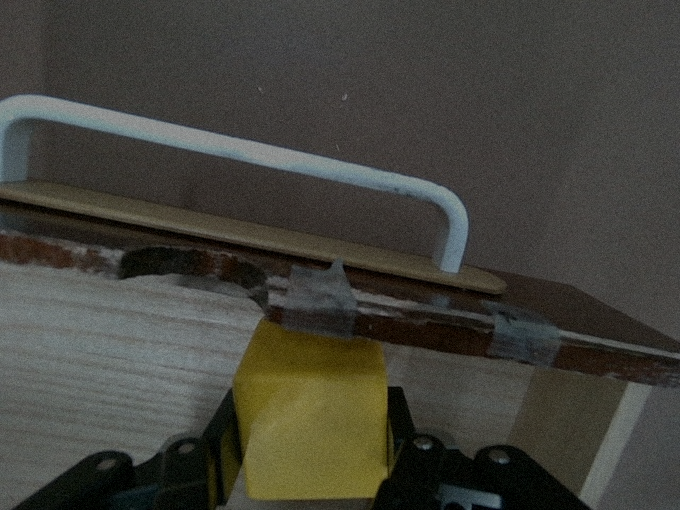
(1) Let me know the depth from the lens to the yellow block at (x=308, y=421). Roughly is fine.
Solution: 14 centimetres.
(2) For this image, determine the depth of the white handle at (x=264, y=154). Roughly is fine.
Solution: 13 centimetres.
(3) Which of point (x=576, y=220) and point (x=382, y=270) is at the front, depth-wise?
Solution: Point (x=382, y=270).
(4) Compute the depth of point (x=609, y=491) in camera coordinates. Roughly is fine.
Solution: 38 centimetres.
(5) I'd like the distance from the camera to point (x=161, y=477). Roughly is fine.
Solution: 10 centimetres.
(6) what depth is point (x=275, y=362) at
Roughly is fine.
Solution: 14 centimetres.
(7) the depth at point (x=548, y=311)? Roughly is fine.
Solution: 14 centimetres.
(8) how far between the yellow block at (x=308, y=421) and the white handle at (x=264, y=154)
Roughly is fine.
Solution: 9 centimetres.
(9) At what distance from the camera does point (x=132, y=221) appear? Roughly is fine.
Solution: 13 centimetres.
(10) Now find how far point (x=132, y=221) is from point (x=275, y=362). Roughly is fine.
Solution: 6 centimetres.
